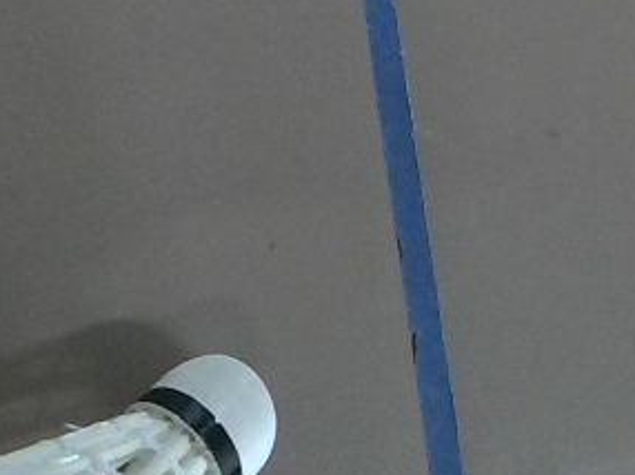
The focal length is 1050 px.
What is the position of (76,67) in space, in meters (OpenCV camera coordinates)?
(-0.053, -0.037, 0.224)

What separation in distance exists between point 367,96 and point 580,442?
0.364ft

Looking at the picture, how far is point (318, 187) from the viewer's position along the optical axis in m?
0.256

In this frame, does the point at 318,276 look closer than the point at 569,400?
Yes

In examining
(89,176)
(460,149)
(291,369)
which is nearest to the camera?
(89,176)

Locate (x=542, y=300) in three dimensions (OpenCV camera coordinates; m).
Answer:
(0.060, 0.017, 0.293)

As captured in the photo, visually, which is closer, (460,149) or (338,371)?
(338,371)

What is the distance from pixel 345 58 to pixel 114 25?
0.206ft

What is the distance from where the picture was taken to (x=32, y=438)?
0.700ft

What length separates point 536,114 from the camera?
0.297 meters

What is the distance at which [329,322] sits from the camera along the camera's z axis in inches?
10.04

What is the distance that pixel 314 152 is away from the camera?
256mm

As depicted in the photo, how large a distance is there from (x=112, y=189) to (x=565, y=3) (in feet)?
0.498

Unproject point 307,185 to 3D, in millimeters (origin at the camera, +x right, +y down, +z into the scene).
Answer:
(-3, -13, 254)

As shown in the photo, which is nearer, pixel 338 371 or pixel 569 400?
pixel 338 371

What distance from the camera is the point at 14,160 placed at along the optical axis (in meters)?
0.214

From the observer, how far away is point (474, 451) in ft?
0.906

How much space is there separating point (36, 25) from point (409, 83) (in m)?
0.101

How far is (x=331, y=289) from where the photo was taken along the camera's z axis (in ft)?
0.840

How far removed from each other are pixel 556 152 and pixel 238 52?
102mm

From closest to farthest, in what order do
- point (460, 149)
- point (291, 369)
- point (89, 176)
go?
point (89, 176) < point (291, 369) < point (460, 149)

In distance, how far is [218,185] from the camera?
9.49 inches
